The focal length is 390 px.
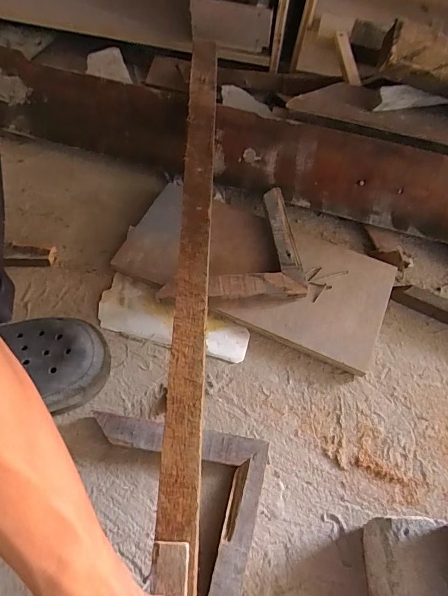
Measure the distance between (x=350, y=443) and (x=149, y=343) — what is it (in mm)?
276

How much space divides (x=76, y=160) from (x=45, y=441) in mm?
551

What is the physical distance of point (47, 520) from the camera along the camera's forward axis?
23.6cm

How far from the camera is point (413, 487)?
439 millimetres

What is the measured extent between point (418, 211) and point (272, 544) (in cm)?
49.5

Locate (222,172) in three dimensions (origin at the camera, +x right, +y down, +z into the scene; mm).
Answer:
(-2, -204, 627)

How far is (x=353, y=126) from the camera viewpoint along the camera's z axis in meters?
0.58

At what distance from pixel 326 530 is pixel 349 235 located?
412 millimetres

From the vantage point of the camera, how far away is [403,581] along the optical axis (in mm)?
339

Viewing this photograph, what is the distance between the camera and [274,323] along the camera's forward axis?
0.51 m

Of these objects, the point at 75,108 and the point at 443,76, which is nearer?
the point at 443,76

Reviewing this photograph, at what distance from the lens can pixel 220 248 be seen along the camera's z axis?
0.57 meters

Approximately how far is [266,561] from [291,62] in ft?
2.78

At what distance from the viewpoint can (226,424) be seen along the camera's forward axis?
0.46m

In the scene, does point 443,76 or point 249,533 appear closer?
point 249,533

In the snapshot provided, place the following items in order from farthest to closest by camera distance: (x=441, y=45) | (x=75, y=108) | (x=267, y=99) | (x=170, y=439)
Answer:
(x=267, y=99) > (x=75, y=108) > (x=441, y=45) > (x=170, y=439)

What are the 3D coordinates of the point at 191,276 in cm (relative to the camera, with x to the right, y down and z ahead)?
(-3.8, -2.5, 45.1)

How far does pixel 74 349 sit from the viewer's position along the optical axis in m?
0.42

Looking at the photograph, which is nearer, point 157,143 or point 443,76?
point 443,76

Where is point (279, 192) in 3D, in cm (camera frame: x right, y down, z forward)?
(8.7, -16.4, 60.0)

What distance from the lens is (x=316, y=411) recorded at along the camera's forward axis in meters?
0.48

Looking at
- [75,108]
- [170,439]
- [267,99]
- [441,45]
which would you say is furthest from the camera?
[267,99]

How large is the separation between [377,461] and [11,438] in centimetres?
39.3
